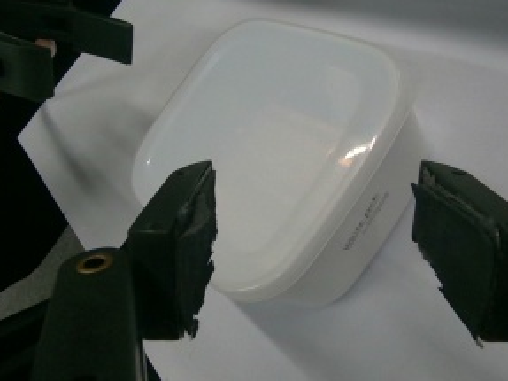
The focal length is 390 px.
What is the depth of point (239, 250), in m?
0.143
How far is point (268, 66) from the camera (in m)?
0.178
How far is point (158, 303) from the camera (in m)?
0.070
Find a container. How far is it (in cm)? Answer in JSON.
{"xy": [287, 108], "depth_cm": 16.1}
